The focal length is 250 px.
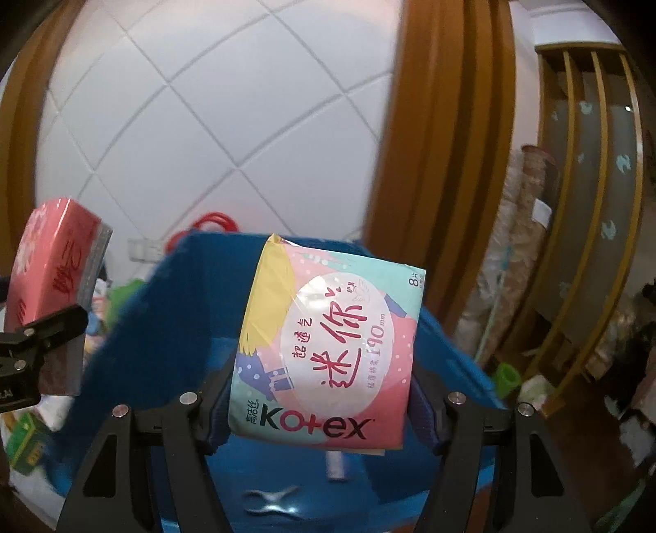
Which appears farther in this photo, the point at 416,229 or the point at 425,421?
the point at 416,229

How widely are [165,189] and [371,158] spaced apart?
686mm

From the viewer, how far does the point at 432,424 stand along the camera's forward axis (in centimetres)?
6.7

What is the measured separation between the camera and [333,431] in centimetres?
8.2

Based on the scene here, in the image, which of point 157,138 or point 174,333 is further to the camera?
point 157,138

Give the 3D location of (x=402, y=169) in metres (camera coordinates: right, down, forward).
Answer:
(0.236, -0.329, 0.675)

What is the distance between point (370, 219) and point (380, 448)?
2.382 feet

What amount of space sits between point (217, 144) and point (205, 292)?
1.497 ft

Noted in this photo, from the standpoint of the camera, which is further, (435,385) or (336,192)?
(336,192)

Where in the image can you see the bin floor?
(271, 502)

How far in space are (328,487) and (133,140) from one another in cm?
107.2

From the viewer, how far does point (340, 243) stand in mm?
609

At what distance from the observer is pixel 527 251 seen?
79.9 cm

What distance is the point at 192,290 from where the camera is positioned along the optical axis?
0.480m

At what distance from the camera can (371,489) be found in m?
0.328

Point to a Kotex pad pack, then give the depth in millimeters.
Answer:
(328, 353), 89 millimeters

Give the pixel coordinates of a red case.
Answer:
(205,226)

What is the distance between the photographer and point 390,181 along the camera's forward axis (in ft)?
2.261

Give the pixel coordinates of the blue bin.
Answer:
(164, 320)

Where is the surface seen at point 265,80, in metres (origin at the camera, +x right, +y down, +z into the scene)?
(-0.175, -0.614, 0.587)

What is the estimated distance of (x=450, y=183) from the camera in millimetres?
680
